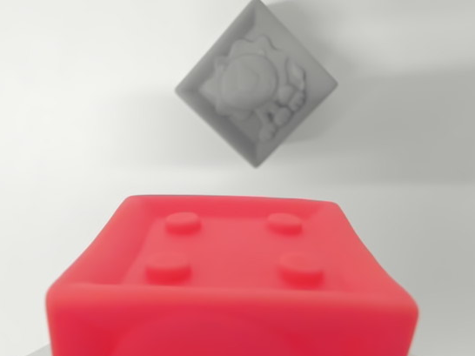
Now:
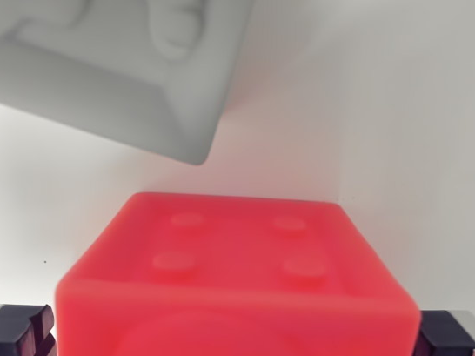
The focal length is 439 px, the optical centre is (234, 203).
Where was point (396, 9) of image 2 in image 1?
[333, 140]
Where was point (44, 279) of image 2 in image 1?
[153, 180]
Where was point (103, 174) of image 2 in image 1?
[200, 149]
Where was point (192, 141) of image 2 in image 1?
[257, 161]
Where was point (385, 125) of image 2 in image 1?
[313, 179]
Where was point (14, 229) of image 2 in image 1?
[152, 154]
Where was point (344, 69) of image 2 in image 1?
[307, 152]
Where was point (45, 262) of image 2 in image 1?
[157, 173]
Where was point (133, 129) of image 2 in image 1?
[244, 151]
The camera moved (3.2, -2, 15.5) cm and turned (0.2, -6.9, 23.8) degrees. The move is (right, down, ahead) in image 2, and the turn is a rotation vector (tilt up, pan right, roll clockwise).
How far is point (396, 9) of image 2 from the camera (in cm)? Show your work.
Same point in image 1: (333, 140)
Lens distortion: small
Corrected for the turn = (333, 140) rotated by (-0.2, 6.9, -23.8) degrees = (354, 93)
Disparity in y = 93 - 9 = 84 px
Pixels from centre = 93 - 203 = -110 px
Depth = (focal length * move down - pixels from centre * move ahead) / disparity = (439 * (-2) - (-110) * 15.5) / 84 = (-878 - (-1705)) / 84 = 827 / 84 = 9.8 cm
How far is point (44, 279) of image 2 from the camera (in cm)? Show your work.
Same point in image 1: (153, 180)
Lens distortion: small
Corrected for the turn = (153, 180) rotated by (-0.2, 6.9, -23.8) degrees = (203, 205)
Disparity in x = 203 - 44 = 159 px
Pixels from centre = 203 - 234 = -31 px
Depth = (focal length * move right - pixels from centre * move ahead) / disparity = (439 * 3.2 - (-31) * 15.5) / 159 = (1404.8 - (-480.5)) / 159 = 1885.3 / 159 = 11.9 cm
